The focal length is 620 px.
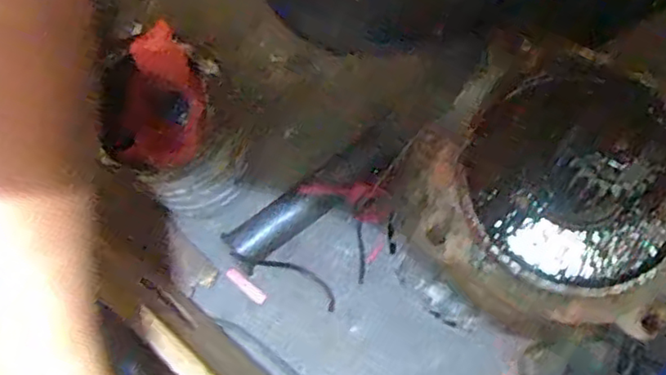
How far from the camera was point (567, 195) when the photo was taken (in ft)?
1.131

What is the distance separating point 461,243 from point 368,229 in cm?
30.6

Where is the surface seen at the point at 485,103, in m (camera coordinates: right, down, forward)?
(0.085, -0.047, 0.349)

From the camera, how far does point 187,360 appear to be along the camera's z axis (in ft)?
1.343

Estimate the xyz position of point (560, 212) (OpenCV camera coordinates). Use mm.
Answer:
(125, 14, 344)

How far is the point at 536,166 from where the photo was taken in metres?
0.348

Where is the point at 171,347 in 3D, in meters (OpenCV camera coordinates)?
(-0.108, 0.107, 0.410)

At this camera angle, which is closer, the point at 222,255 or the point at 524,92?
the point at 524,92

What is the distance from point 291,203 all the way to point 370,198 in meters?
0.084

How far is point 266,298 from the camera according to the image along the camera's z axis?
0.631 meters

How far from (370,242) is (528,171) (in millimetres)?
303

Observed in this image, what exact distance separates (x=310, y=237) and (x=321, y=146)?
96 millimetres

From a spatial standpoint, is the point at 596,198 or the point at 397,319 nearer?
the point at 596,198

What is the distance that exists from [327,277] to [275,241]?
6.4 centimetres

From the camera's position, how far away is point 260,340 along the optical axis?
62.2 cm

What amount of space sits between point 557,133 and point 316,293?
1.124 ft

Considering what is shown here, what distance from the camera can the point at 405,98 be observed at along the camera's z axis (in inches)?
25.38

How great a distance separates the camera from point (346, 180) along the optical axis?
64.4 cm

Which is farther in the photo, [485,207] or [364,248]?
[364,248]

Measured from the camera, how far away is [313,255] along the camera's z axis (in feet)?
2.088

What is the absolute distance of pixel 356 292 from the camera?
2.059 ft
